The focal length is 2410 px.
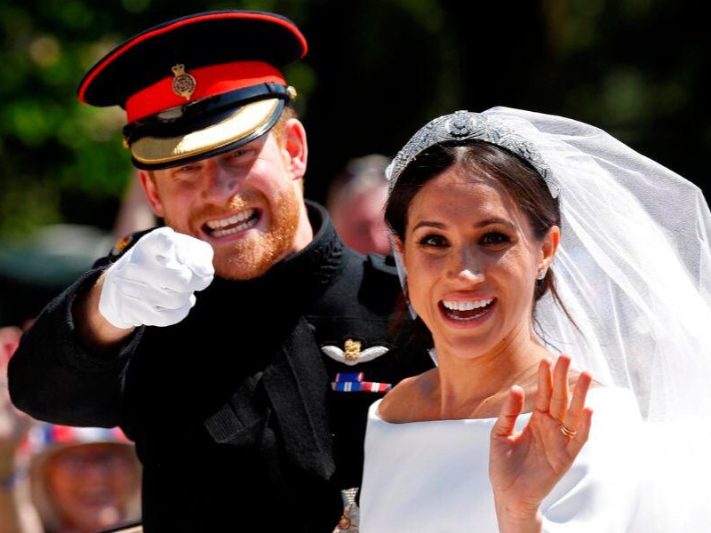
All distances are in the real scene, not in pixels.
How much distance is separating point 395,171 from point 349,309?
3.72ft

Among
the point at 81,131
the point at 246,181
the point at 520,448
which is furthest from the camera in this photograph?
the point at 81,131

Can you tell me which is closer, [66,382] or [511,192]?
[511,192]

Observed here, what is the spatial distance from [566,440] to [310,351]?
6.89ft

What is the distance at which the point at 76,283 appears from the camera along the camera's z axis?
221 inches

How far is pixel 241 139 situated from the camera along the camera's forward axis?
19.6 ft

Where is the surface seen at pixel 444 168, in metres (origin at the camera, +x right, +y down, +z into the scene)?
(0.18, -0.20, 4.88)

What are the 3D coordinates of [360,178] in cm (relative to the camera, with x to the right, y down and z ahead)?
(2, -38, 1038)

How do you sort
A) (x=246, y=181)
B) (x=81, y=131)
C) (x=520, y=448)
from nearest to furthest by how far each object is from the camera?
1. (x=520, y=448)
2. (x=246, y=181)
3. (x=81, y=131)

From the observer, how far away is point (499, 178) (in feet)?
15.7

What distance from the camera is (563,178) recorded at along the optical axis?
17.0 feet

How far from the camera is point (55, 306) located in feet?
18.5

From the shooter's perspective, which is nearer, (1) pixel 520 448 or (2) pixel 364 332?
(1) pixel 520 448

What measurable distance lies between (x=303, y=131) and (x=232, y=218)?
1.96 ft

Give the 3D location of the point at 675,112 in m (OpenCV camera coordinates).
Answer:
(2.39, -1.16, 18.10)

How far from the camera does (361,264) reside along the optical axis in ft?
21.4

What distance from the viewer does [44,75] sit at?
14985mm

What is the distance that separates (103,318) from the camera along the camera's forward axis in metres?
5.45

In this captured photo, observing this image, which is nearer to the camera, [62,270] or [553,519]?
[553,519]

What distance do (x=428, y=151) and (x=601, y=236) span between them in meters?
0.46

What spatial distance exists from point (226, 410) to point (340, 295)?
55 centimetres

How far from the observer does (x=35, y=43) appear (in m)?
15.2

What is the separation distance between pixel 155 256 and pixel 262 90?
137cm
